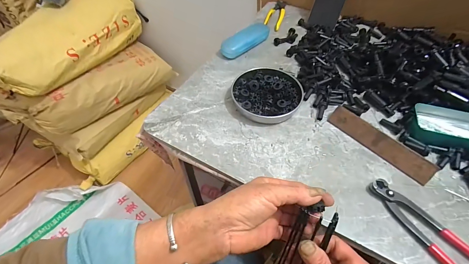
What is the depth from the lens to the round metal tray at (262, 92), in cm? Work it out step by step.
Edges: (230, 95), (303, 95)
Actual size parallel to the image plane ≈ 14.7 cm
Apparent size = 303 - 230 = 73 px
Focal length ≈ 240 px
Depth = focal length · actual size / apparent size = 240 · 14.7 / 73 = 48.3 cm
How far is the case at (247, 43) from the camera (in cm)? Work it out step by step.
Edges: (221, 54), (268, 26)
Actual size parallel to the image plane ≈ 13.5 cm
Apparent size = √((268 - 221)² + (54 - 26)²) = 55 px
Depth = focal length · actual size / apparent size = 240 · 13.5 / 55 = 58.9 cm
